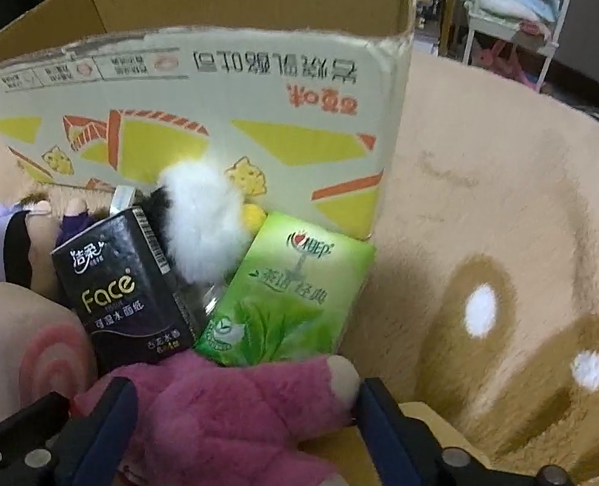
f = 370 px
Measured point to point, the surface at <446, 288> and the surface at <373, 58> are 12.2 centimeters apart.
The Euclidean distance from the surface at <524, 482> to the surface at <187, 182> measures 16.4 centimeters.
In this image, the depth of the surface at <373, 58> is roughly 10.5 centimeters.
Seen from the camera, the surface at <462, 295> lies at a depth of 17.9 centimeters.
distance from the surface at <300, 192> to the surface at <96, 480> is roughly 14.2 centimeters
